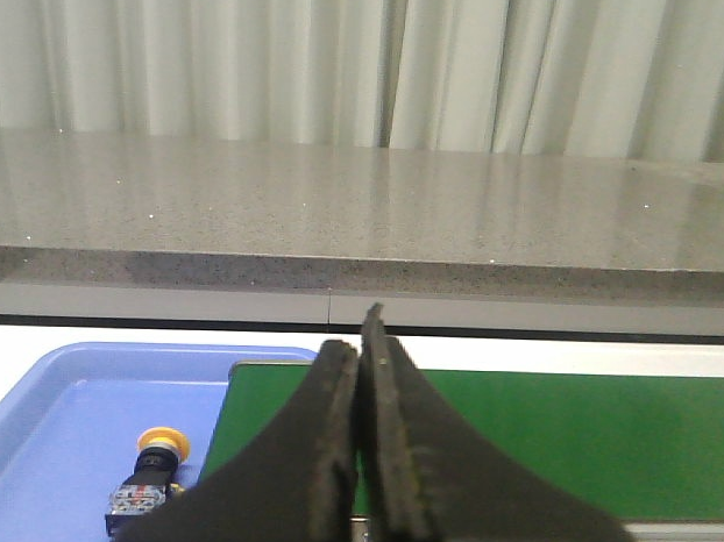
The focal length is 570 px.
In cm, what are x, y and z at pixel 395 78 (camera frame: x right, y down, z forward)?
(6.7, -38.7, 113.8)

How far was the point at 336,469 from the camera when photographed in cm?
6.8

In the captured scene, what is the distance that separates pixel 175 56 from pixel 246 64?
135 mm

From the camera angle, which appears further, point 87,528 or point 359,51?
point 359,51

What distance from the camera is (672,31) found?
3.740ft

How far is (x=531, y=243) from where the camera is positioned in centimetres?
67.7

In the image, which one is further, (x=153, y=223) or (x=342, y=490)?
(x=153, y=223)

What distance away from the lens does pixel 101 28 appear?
105.9cm

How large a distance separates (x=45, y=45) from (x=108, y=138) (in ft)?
0.690

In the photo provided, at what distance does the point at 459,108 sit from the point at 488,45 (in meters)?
0.130

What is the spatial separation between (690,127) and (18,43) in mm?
1337

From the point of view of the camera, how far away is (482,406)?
16.98 inches

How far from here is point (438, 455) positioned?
0.070 m

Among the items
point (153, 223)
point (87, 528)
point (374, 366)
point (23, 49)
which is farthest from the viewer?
point (23, 49)

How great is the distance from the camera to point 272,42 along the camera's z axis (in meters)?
1.095

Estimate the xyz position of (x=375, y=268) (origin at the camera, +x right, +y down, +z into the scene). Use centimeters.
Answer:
(1.4, -0.3, 60.8)

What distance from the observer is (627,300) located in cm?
63.4

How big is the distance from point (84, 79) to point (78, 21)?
10.3cm

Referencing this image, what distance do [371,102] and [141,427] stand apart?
32.92 inches

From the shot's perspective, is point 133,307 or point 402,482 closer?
point 402,482

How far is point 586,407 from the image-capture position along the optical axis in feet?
1.442

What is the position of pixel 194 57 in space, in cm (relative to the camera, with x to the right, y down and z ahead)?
(-32.0, -40.9, 108.8)

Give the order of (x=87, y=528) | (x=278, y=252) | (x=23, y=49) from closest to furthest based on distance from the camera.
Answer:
(x=87, y=528)
(x=278, y=252)
(x=23, y=49)
